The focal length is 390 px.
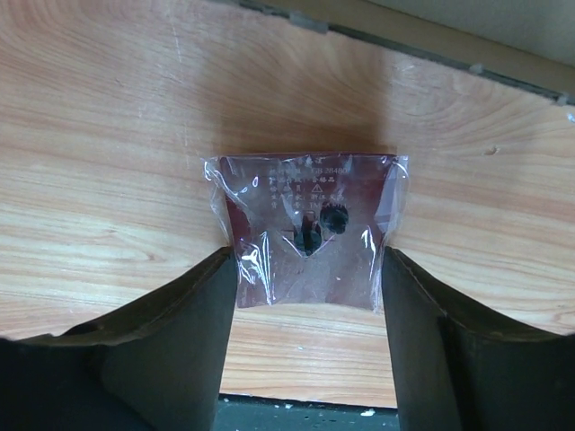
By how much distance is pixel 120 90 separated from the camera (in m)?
0.12

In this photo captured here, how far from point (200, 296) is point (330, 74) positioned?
0.251 ft

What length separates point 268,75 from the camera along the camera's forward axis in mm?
121

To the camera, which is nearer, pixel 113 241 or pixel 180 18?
pixel 180 18

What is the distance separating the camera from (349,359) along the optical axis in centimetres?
18.2

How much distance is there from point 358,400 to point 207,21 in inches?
7.27

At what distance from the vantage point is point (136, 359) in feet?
0.21

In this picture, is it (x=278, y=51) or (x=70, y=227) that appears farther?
(x=70, y=227)

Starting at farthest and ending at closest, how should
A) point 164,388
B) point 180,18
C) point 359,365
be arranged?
point 359,365, point 180,18, point 164,388

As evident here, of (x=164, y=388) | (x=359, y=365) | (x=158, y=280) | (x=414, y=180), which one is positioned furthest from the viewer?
(x=359, y=365)

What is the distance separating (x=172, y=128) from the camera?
0.13 metres

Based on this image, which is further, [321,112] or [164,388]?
[321,112]

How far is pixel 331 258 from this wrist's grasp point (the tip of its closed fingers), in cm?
1.5

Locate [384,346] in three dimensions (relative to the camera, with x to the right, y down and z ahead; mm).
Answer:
(45, 61, 178)

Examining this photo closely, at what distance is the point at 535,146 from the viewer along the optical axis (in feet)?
0.42

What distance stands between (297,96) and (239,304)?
8.5cm

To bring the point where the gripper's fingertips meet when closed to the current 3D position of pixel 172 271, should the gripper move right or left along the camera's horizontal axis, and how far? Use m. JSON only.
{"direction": "left", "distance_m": 0.049}

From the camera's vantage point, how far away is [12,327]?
177mm

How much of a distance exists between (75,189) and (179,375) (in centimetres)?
8.9

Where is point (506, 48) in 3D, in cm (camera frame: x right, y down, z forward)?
(6.7, -5.1, 11.3)

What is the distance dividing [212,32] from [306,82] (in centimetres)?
3.2

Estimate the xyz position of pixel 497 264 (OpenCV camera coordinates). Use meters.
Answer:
(0.086, 0.020, 0.154)

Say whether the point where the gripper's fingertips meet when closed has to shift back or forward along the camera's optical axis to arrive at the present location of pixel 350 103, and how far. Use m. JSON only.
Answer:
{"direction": "back", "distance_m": 0.025}

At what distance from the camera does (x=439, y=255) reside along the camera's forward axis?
0.15 meters

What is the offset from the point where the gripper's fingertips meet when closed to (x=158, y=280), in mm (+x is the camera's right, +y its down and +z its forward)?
(-55, 10, 12)

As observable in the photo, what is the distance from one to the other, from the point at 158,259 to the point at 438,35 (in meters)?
0.13

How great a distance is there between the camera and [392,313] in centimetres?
12.1
